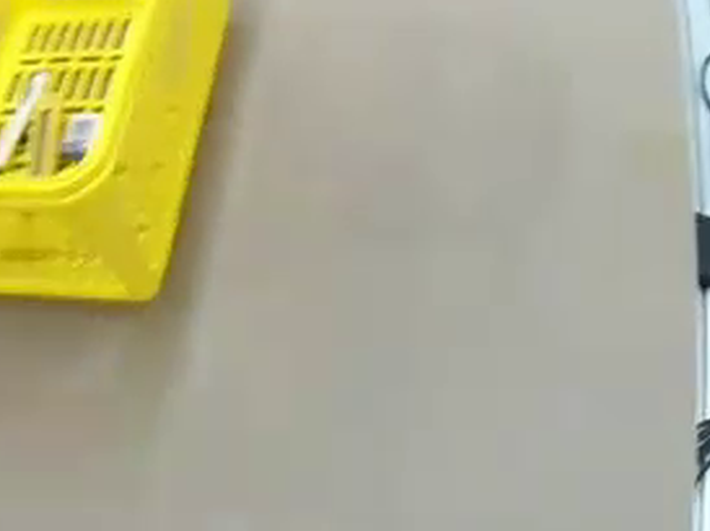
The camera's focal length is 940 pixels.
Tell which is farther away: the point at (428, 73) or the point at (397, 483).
The point at (428, 73).
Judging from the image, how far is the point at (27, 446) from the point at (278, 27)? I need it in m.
0.374 metres.
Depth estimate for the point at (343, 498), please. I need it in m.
0.537 metres.
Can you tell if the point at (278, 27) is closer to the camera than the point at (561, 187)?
No.
